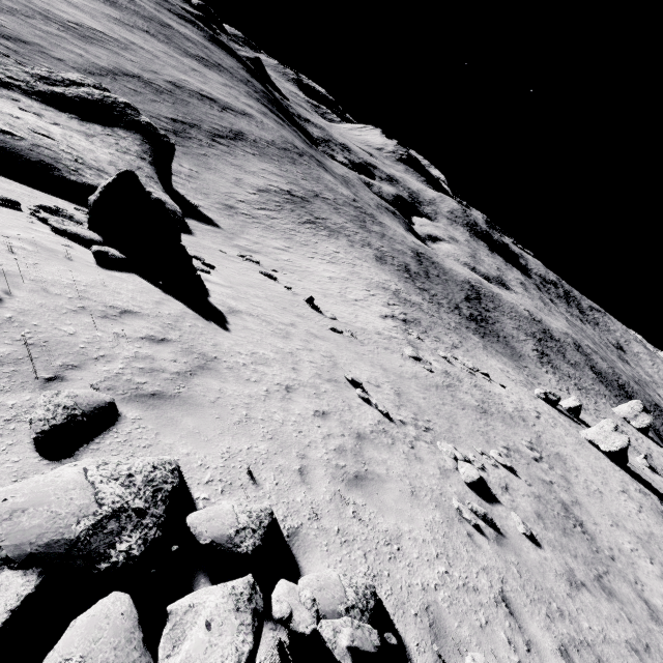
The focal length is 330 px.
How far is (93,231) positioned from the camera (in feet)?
36.5

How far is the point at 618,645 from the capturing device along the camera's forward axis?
267 inches

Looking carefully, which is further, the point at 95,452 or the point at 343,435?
the point at 343,435

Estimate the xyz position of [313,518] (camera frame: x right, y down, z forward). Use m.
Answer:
(-0.28, 2.90, 5.14)

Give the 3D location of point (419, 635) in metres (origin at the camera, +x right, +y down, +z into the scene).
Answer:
(1.11, 3.84, 4.19)

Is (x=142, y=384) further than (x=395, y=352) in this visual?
No

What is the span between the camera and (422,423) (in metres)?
12.2

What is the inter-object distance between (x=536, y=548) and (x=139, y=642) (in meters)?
9.65

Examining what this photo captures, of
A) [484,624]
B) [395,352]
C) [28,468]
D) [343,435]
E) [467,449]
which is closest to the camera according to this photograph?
[28,468]

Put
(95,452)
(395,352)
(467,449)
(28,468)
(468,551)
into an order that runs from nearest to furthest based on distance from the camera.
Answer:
(28,468), (95,452), (468,551), (467,449), (395,352)

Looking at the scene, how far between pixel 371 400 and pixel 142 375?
738cm

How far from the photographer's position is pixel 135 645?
2.53 metres

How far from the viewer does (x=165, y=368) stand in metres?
6.36

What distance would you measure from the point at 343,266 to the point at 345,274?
2752mm

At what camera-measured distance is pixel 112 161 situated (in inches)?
958

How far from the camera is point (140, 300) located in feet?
27.2

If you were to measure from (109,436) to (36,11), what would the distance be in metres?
87.9

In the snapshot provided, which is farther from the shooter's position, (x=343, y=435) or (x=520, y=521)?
(x=520, y=521)

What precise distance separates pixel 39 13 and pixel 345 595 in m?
90.5

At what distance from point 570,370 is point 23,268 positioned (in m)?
92.4

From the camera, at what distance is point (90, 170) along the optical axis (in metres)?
20.2

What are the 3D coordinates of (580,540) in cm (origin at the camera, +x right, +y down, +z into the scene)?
(826, 692, 1099)

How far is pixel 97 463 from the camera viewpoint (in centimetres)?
378
